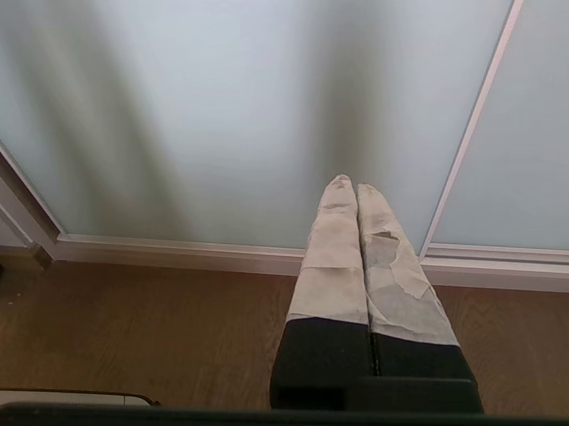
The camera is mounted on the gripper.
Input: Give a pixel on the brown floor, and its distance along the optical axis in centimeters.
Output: column 114, row 332, 79.3 centimeters
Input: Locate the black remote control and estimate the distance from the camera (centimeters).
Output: I can't find the black remote control in this picture.
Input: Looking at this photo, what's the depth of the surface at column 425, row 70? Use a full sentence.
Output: The camera's distance to the surface at column 425, row 70 comes out to 48.8 centimeters.
